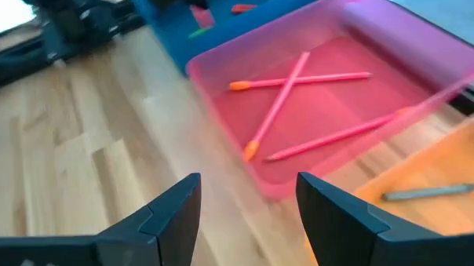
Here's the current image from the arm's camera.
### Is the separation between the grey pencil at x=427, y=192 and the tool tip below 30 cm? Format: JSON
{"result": true}

